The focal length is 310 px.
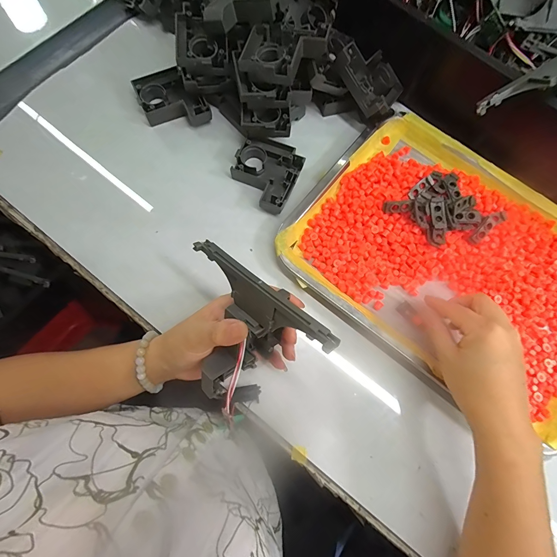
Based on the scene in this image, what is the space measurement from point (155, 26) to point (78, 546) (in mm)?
577

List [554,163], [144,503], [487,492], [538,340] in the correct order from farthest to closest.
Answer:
[554,163] > [538,340] > [487,492] > [144,503]

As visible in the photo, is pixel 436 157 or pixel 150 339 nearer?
pixel 150 339

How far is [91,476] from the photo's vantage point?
19.9cm

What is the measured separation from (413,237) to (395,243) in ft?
0.07

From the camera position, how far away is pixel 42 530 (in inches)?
6.72

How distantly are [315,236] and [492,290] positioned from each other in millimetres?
199

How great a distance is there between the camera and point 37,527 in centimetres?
17.1

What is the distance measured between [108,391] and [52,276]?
0.959 ft

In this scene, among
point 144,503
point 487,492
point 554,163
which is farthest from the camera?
point 554,163

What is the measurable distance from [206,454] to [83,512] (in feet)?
0.33

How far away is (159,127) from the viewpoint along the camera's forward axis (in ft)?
1.30

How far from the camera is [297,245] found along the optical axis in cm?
35.7

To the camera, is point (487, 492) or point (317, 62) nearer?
point (487, 492)

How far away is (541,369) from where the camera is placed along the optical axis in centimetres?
32.7

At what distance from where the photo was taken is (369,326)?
322 millimetres

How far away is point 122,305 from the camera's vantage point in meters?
0.34

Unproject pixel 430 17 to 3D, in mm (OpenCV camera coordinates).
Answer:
(179, -306, 369)

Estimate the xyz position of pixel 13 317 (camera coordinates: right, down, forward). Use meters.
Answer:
(-0.402, 0.058, 0.477)

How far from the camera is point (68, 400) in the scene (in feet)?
0.92

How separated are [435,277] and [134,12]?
0.54 meters

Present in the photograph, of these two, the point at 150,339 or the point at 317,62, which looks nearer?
the point at 150,339

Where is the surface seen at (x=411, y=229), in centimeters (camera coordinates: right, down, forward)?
(15.0, -5.5, 35.4)
